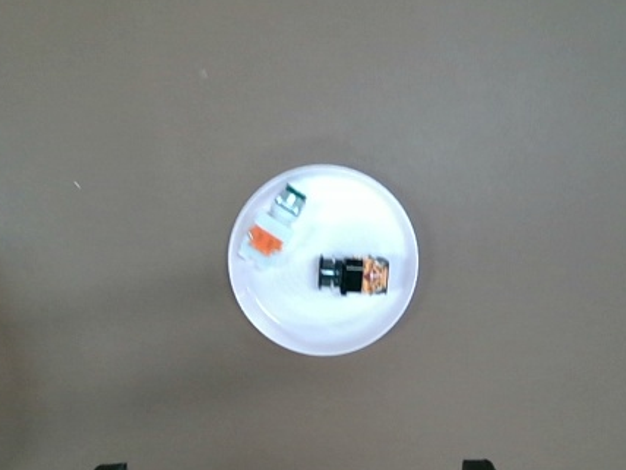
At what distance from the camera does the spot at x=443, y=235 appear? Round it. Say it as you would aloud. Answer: Fifty-six centimetres.
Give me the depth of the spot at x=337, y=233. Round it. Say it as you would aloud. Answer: Fifty-six centimetres.
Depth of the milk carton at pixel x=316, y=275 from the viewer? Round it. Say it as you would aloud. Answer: Not in frame.
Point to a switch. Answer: x=353, y=275
